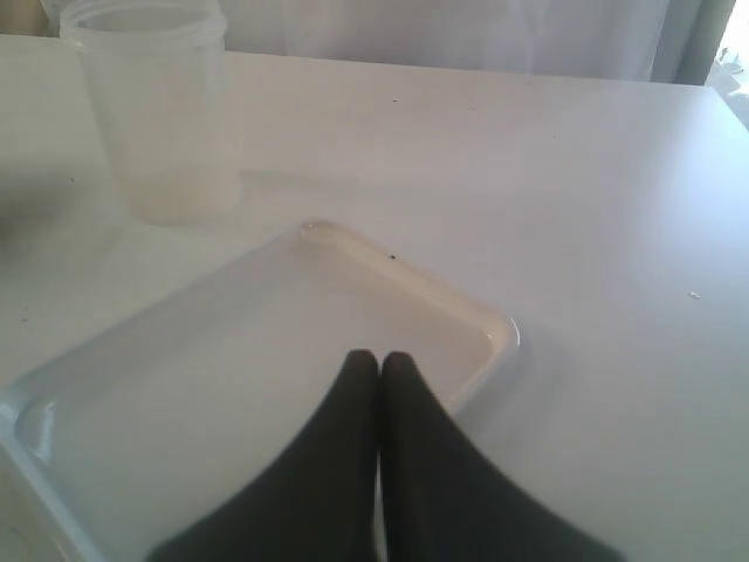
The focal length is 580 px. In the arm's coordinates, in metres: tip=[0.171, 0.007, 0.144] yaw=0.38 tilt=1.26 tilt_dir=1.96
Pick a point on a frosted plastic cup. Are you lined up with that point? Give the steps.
Frosted plastic cup: at (152, 53)
Spot straight below the gripper: below the picture
Offset right in the picture ~ -0.130 m
Offset up in the picture ~ 0.267 m
Picture right, in the arm's axes = (cos(yaw), sin(yaw)) = (cos(0.38), sin(0.38)) = (0.929, 0.371)
Picture up, in the arm's axes = (-sin(yaw), cos(yaw)) = (-0.371, 0.929)
Move = offset right * picture right + offset up * picture up = -0.130 * (0.929, 0.371) + 0.267 * (-0.371, 0.929) = (-0.220, 0.200) m
Goal = tip + move = (0.171, 0.007) + (-0.220, 0.200) = (-0.049, 0.207) m
Distance to move = sqrt((-0.220)**2 + 0.200**2) = 0.297 m
Lined up (within 0.02 m)? 0.297 >= 0.02, so no
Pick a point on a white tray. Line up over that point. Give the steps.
White tray: at (134, 433)
Spot straight below the gripper: below the picture
Offset right in the picture ~ -0.119 m
Offset up in the picture ~ 0.097 m
Picture right, in the arm's axes = (cos(yaw), sin(yaw)) = (cos(0.38), sin(0.38)) = (0.929, 0.371)
Picture up, in the arm's axes = (-sin(yaw), cos(yaw)) = (-0.371, 0.929)
Move = offset right * picture right + offset up * picture up = -0.119 * (0.929, 0.371) + 0.097 * (-0.371, 0.929) = (-0.147, 0.046) m
Goal = tip + move = (0.171, 0.007) + (-0.147, 0.046) = (0.024, 0.053) m
Distance to move = sqrt((-0.147)**2 + 0.046**2) = 0.154 m
Lined up before the move (within 0.02 m)? 0.154 >= 0.02, so no
